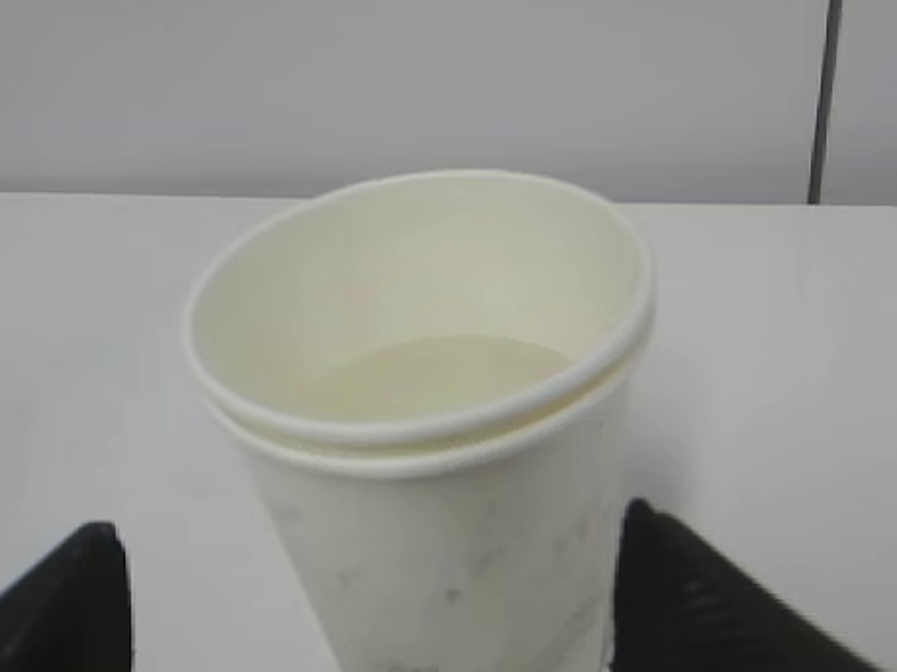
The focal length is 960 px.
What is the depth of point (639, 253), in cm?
14.7
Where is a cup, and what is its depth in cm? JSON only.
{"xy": [412, 347], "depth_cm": 19.5}
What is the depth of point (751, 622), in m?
0.089
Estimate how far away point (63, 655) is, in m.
0.097
